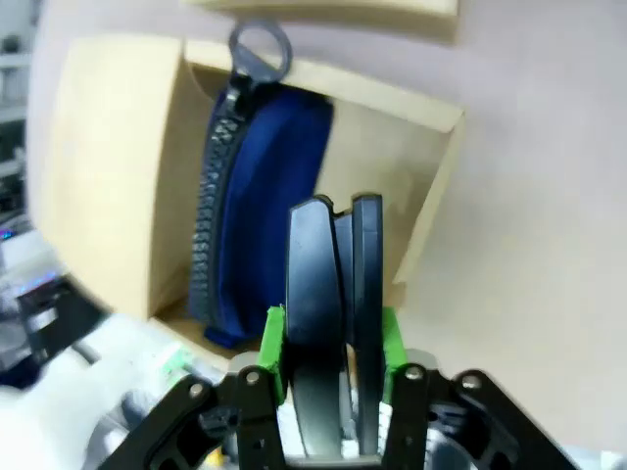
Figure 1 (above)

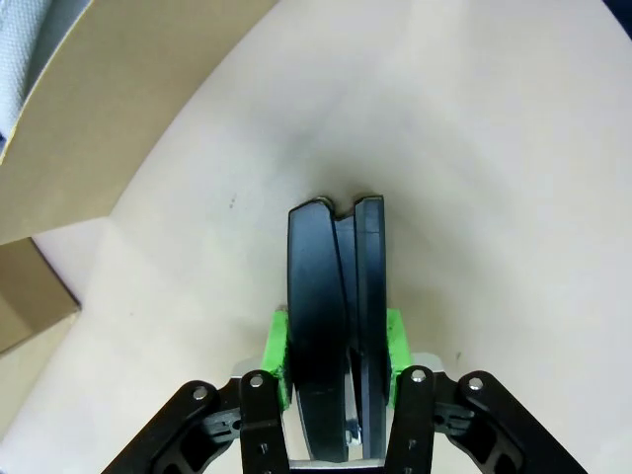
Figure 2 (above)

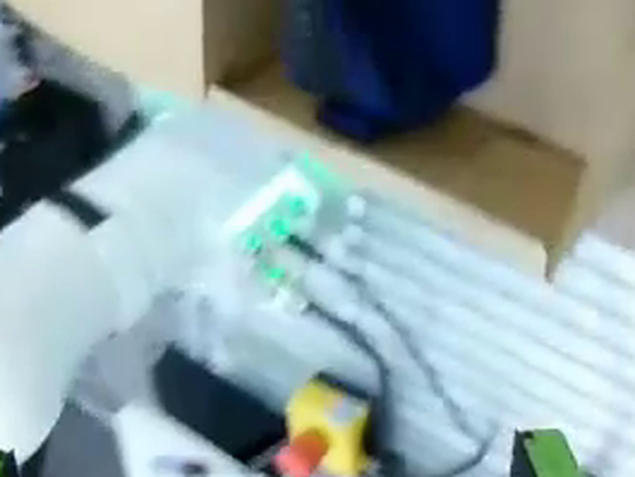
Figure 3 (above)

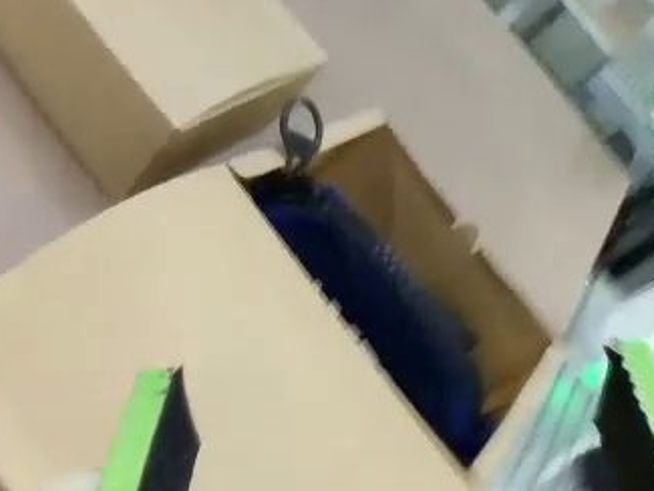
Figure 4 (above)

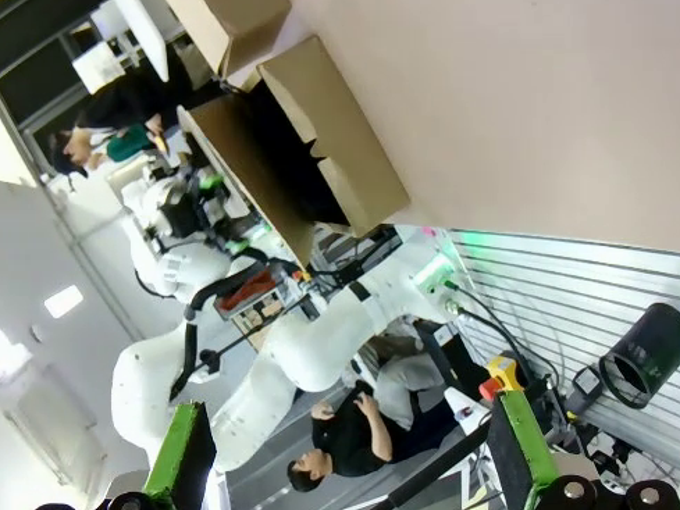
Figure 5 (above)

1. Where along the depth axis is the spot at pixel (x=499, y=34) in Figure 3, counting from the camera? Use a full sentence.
The camera is separated from the spot at pixel (x=499, y=34) in Figure 3 by 15.4 inches.
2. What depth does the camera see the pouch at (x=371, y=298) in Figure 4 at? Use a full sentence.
The depth of the pouch at (x=371, y=298) in Figure 4 is 17.7 inches.
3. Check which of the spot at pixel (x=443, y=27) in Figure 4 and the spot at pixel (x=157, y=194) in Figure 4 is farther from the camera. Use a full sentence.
Of the spot at pixel (x=443, y=27) in Figure 4 and the spot at pixel (x=157, y=194) in Figure 4, the one sitting further away is the spot at pixel (x=443, y=27) in Figure 4.
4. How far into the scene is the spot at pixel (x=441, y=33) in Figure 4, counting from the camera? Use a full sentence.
The spot at pixel (x=441, y=33) in Figure 4 sits 35.3 inches from the camera.
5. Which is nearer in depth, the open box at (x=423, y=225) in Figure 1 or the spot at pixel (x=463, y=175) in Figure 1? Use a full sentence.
Between the open box at (x=423, y=225) in Figure 1 and the spot at pixel (x=463, y=175) in Figure 1, the one closer to the camera is the open box at (x=423, y=225) in Figure 1.
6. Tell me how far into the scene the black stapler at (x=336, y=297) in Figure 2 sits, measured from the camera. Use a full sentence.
The black stapler at (x=336, y=297) in Figure 2 lies at roughly 4.9 inches from the camera.
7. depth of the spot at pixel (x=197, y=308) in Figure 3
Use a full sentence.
The estimated depth of the spot at pixel (x=197, y=308) in Figure 3 from the camera is 37.9 inches.
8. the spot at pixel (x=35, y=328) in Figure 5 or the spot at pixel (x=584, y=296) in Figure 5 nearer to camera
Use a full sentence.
For the spot at pixel (x=35, y=328) in Figure 5 versus the spot at pixel (x=584, y=296) in Figure 5, closer to the camera is the spot at pixel (x=584, y=296) in Figure 5.
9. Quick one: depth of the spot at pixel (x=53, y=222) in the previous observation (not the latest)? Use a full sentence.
The distance from the camera to the spot at pixel (x=53, y=222) in the previous observation (not the latest) is 16.6 inches.
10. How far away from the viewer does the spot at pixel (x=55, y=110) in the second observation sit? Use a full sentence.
The distance between the lens and the spot at pixel (x=55, y=110) in the second observation is 2.9 inches.
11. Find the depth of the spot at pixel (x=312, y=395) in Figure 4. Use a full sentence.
Measured from the camera, the spot at pixel (x=312, y=395) in Figure 4 is 14.5 inches away.
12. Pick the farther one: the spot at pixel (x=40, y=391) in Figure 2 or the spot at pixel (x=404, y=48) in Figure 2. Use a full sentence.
Comparing the spot at pixel (x=40, y=391) in Figure 2 with the spot at pixel (x=404, y=48) in Figure 2, the object at greater depth is the spot at pixel (x=40, y=391) in Figure 2.
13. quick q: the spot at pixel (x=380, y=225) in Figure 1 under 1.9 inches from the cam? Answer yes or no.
no
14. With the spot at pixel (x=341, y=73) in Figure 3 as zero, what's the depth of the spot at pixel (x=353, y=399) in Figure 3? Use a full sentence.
The depth offset of the spot at pixel (x=353, y=399) in Figure 3 relative to the spot at pixel (x=341, y=73) in Figure 3 is 19.3 inches.
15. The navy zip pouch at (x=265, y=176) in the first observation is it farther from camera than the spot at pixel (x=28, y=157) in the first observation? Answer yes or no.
no
